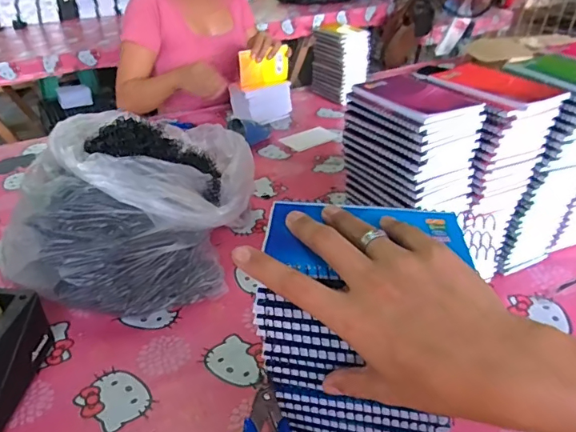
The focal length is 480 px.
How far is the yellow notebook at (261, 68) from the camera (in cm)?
117.5
